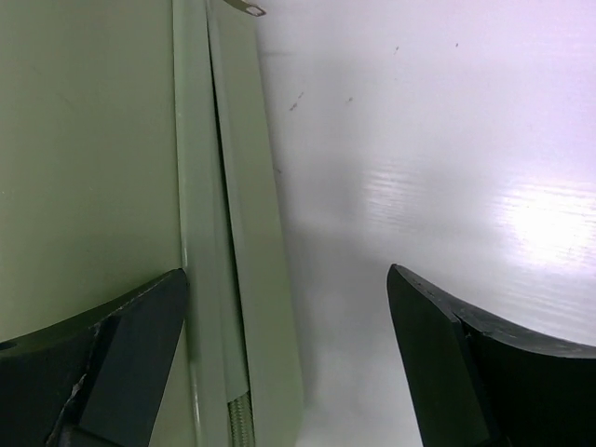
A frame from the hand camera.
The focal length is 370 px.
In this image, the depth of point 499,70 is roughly 23 centimetres.
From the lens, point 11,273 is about 11 centimetres away.
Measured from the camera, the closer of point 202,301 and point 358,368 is point 202,301.
